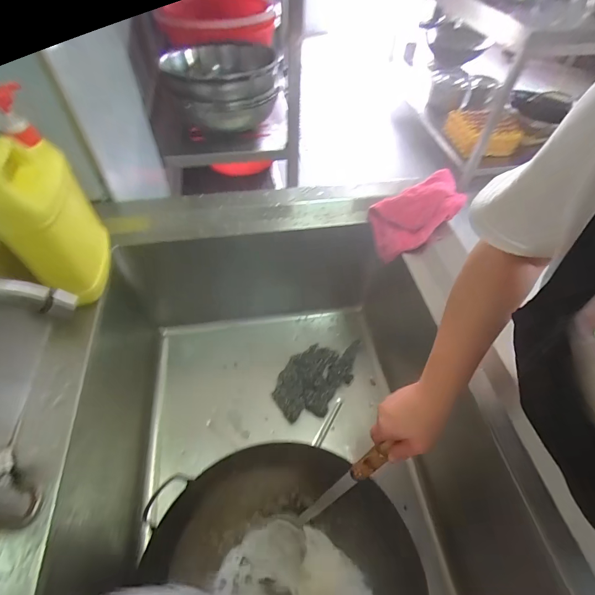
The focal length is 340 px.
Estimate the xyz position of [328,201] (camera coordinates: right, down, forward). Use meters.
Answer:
(0.060, -0.184, 0.657)

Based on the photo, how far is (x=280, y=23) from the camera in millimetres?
1310

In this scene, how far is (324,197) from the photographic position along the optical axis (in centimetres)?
65.9

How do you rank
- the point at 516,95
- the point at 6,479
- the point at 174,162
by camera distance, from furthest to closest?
the point at 516,95 → the point at 174,162 → the point at 6,479

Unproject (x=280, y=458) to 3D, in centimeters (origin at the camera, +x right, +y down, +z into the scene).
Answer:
(-2.8, 26.1, 55.5)

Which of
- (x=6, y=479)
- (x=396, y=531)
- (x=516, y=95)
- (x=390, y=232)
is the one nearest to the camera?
(x=6, y=479)

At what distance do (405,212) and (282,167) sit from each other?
0.649 metres

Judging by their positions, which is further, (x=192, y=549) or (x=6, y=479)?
(x=192, y=549)

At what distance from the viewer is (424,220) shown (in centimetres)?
58.8

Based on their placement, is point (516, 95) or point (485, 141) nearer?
point (485, 141)

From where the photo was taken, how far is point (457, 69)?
231.5 centimetres

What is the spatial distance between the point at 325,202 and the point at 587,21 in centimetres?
168.5

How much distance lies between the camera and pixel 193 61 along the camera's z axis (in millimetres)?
1052

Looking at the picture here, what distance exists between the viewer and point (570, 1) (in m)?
1.709

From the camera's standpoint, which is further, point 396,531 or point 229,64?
point 229,64

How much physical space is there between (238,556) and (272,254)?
514 millimetres

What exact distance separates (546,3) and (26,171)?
2.335m

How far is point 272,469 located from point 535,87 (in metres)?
2.514

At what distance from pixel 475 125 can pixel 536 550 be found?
6.554ft

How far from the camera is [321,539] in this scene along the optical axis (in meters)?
0.546

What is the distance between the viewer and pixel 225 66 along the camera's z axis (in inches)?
42.77

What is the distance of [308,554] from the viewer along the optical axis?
52.8 centimetres

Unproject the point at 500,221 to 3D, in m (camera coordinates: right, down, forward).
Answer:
(0.172, -0.064, 0.289)
